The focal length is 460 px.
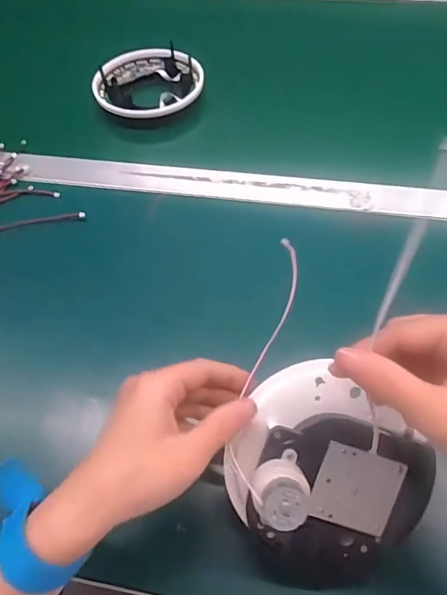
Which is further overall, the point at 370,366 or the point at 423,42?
the point at 423,42

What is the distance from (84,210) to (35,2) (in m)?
0.763

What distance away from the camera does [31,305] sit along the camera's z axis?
42.3cm

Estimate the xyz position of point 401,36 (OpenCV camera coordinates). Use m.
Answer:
(0.390, -0.574, 1.017)

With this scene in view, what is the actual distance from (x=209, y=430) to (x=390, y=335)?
10.8 cm

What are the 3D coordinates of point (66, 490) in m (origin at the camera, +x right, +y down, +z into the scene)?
(-0.081, 0.100, 0.236)

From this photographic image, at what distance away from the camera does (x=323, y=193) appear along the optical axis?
47.1 centimetres

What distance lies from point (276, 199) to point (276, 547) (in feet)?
1.060

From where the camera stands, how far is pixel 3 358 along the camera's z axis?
400 millimetres

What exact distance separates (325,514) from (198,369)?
10.9cm

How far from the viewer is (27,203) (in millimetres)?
483

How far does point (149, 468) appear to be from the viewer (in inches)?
9.17

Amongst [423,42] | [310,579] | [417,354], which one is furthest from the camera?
[423,42]

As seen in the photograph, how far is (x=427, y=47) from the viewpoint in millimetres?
999

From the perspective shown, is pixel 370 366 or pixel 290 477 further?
pixel 290 477

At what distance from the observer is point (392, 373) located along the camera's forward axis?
0.210 m

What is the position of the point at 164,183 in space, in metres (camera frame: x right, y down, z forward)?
(-0.063, -0.121, 0.491)

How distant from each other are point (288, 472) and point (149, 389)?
90 millimetres

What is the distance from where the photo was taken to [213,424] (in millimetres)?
253

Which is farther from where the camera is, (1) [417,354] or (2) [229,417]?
(2) [229,417]

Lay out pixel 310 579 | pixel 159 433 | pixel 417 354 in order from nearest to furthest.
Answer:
pixel 417 354 < pixel 159 433 < pixel 310 579

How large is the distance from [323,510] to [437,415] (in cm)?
10.2

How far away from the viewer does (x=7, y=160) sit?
20.22 inches
